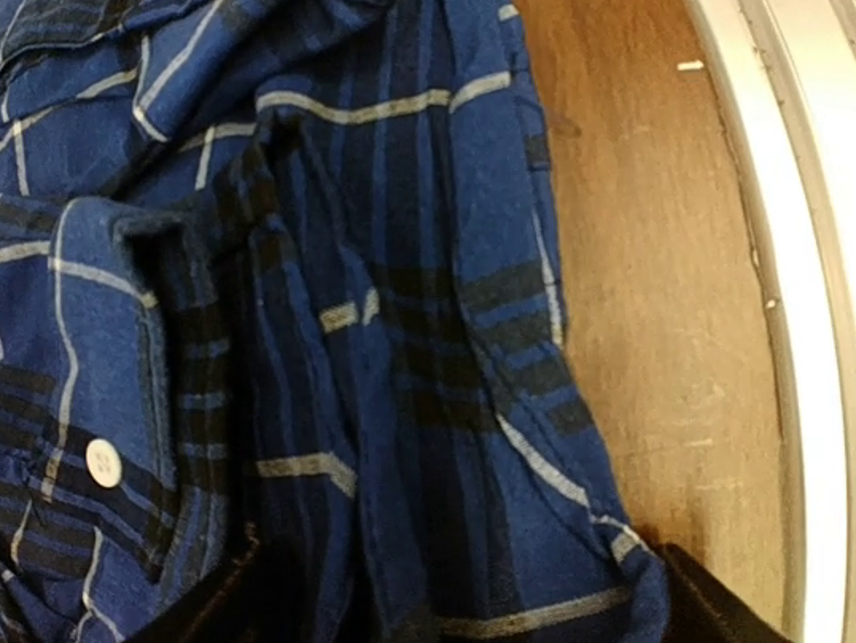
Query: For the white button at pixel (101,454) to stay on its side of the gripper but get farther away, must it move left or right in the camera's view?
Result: left
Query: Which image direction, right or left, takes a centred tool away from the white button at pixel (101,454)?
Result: right
